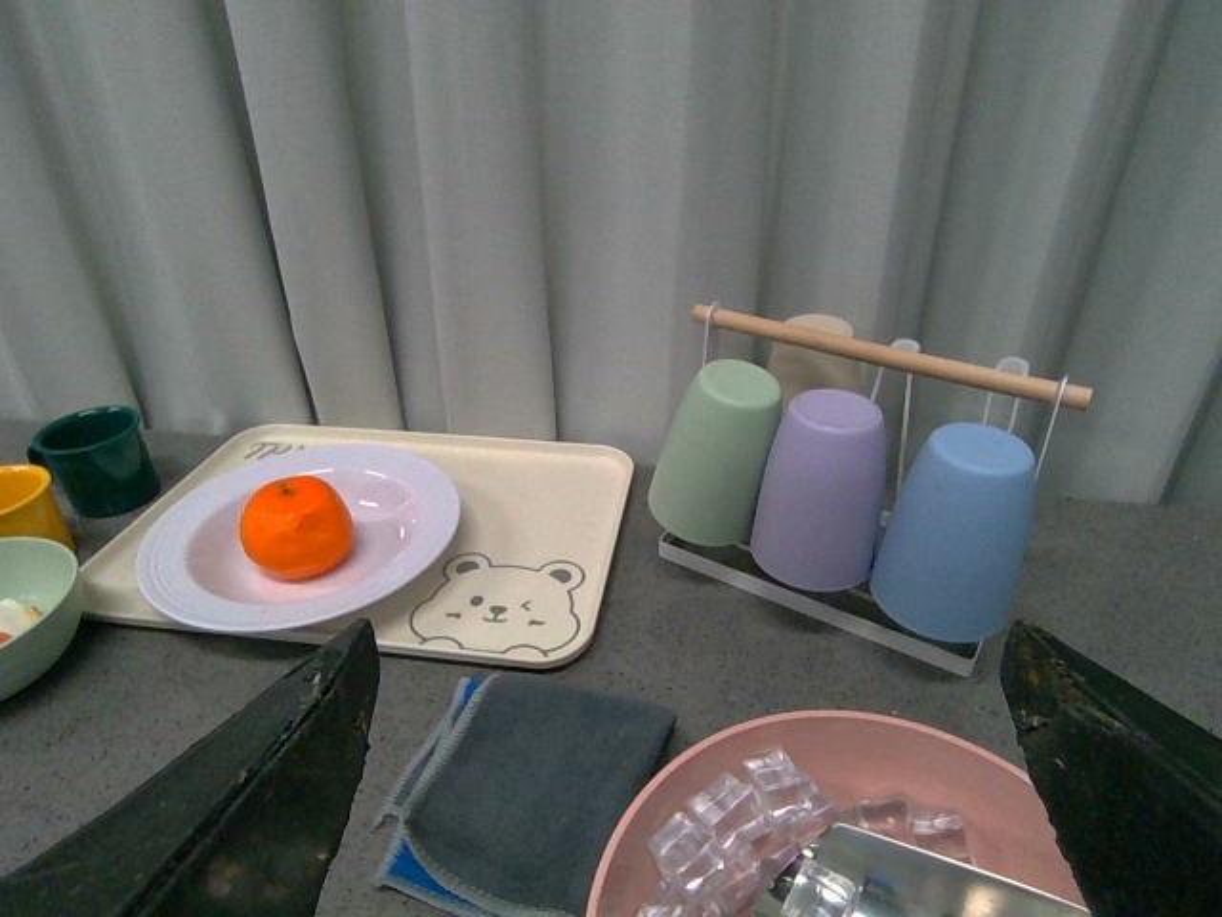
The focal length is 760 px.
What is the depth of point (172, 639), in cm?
51.1
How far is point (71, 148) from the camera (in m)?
0.639
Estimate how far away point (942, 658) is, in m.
0.477
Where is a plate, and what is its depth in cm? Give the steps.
Location: (197, 574)
Endpoints: (141, 591), (453, 487)
Size in the image = √((453 - 141)² + (591 - 487)²) = 329 px
Actual size ≈ 22.3 cm
Depth = focal length · actual size / size in the image = 760 · 22.3 / 329 = 51.5 cm
